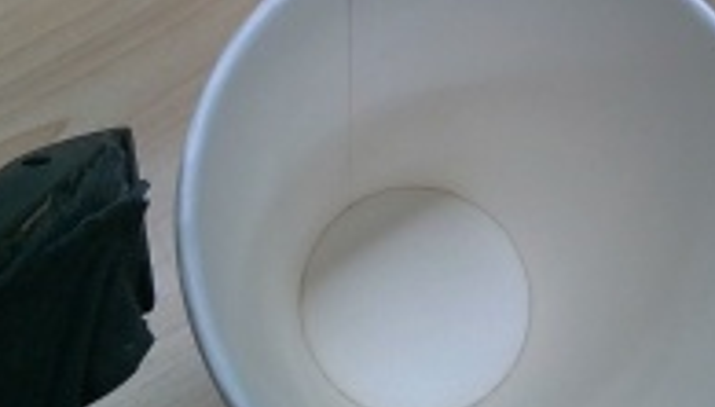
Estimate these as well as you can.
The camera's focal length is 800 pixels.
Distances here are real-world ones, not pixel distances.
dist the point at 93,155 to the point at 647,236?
10.0 cm
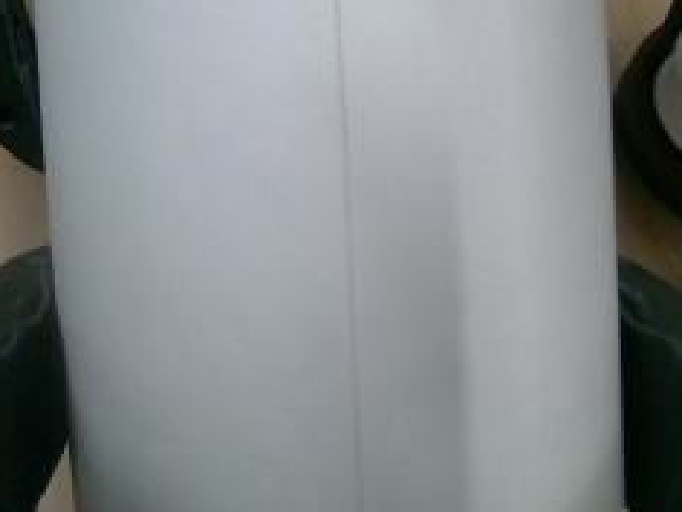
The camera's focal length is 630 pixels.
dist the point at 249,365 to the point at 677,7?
21.2 cm
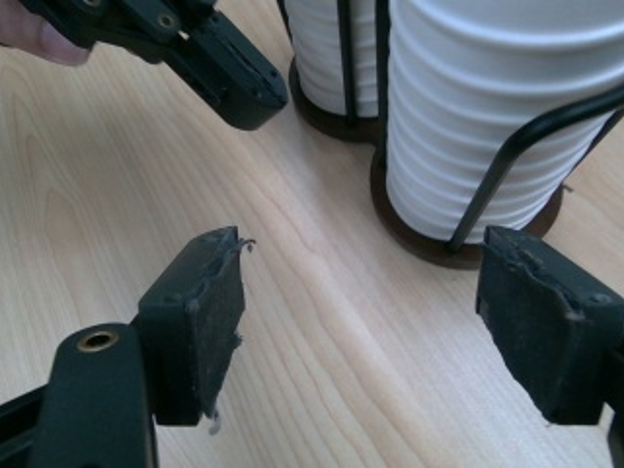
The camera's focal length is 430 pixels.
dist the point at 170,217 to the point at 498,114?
20.8 cm
